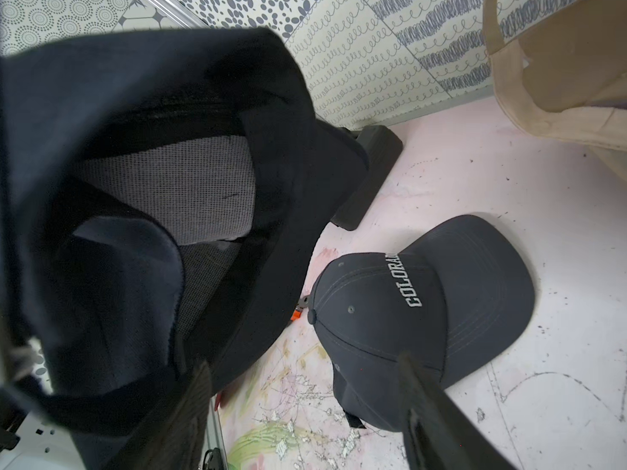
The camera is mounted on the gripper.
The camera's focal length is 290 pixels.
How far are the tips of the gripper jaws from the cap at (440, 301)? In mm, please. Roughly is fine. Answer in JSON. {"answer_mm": 251}
